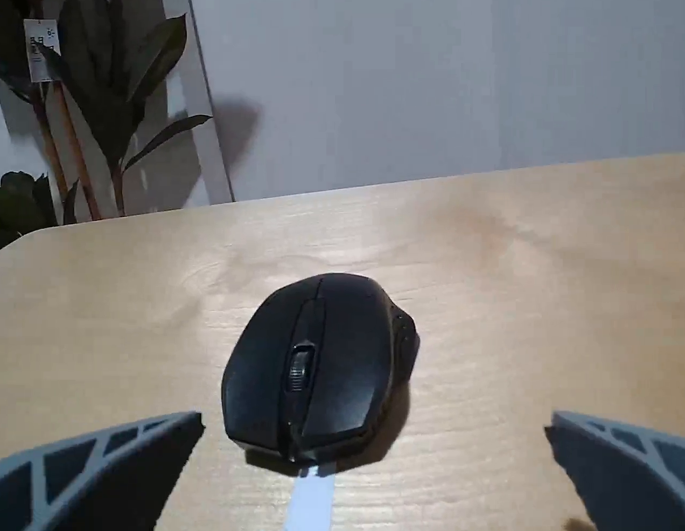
If you measured from the camera, how much farther would point x=127, y=209 be than point x=367, y=432? Report lengths in cm.
Answer: 123.0
Estimate, in the real 3D scene, the distance from the black mouse at pixel x=318, y=369 to point x=367, y=432. Report lengths in cm.
Answer: 2.6
in the picture how much farther away point x=376, y=88 is than point x=586, y=377
Report lengths in cm.
Answer: 122.9
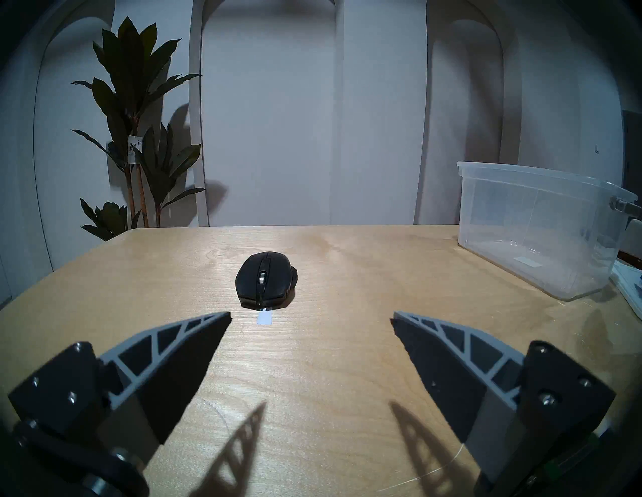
If you measured from the camera, how much farther would point x=371, y=210 be than the scroll wheel at pixel x=263, y=275? Report lengths in cm.
Answer: 121.6
Estimate, in the real 3D scene, the distance from point x=230, y=63 to the scroll wheel at pixel x=263, y=275. Report lengths in cm.
Answer: 156.5
in the picture how much farther away point x=230, y=63 is than point x=302, y=376
Report lengths in cm.
Answer: 108.7
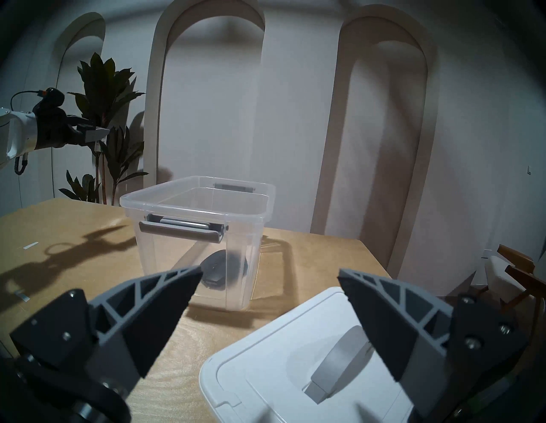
If you measured from the camera, how much farther would the black mouse at pixel x=222, y=270 be than the white lid at pixel x=265, y=368? Report lengths in cm.
Answer: 5.5
Estimate, in the real 3D scene, the distance from point x=226, y=367 to point x=250, y=287. Report lengths in cm.
Answer: 11.1
in the picture how much farther away point x=369, y=65 is than point x=250, y=287
Report lengths in cm.
Answer: 114.1
